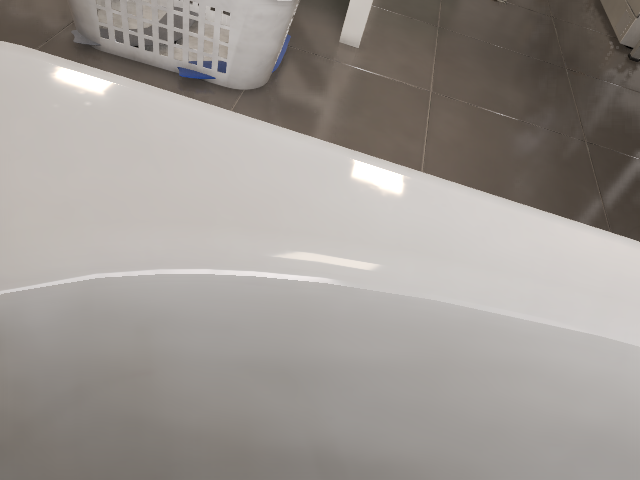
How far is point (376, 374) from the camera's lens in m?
0.27

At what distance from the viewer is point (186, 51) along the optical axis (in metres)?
1.24

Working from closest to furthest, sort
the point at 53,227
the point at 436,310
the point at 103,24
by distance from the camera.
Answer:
the point at 53,227 < the point at 436,310 < the point at 103,24

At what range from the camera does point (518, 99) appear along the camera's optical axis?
5.290 ft

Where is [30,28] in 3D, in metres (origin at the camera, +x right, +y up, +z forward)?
(-0.672, 0.491, 1.281)

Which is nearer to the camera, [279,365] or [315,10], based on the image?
[279,365]

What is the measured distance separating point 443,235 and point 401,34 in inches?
63.90

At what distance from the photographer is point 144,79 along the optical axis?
1247mm

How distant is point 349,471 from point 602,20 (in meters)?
2.50

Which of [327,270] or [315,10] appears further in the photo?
[315,10]

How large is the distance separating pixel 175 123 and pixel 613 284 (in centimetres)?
22.5

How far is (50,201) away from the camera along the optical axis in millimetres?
218

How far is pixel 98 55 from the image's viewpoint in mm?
1269

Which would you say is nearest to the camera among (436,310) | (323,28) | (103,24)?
(436,310)

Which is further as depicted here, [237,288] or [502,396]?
[502,396]

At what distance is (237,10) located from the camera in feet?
3.72

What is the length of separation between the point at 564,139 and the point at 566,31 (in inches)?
32.74

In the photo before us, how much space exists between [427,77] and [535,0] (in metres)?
1.04

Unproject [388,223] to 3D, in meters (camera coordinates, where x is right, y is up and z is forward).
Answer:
(0.032, 0.008, 0.255)

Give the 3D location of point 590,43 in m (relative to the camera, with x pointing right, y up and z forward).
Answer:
(1.016, 0.738, 2.072)

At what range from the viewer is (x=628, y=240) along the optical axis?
0.29 m

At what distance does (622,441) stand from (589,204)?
115.2cm

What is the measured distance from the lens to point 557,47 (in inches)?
77.47
